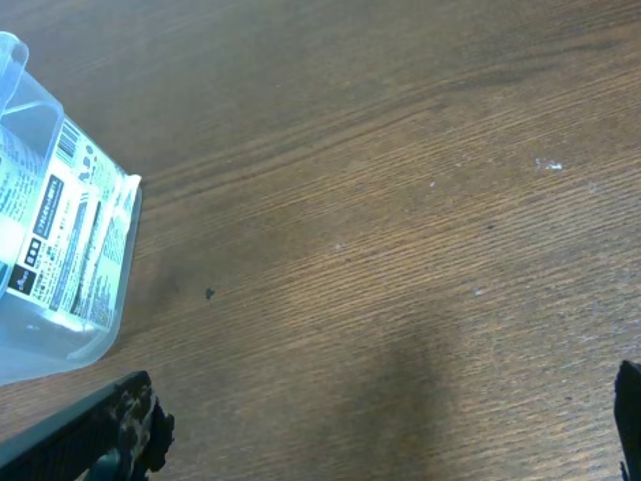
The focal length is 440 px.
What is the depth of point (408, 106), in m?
0.250
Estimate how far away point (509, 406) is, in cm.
16.6
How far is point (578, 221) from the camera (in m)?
0.194
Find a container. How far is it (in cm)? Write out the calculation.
Pixel: (36, 196)
Edge pixels: (38, 85), (38, 376)
Size in pixels = 376 - 85 = 291 px
Physical size ≈ 12.9 cm
Depth = focal length × physical size / size in pixels = 440 × 12.9 / 291 = 19.5 cm
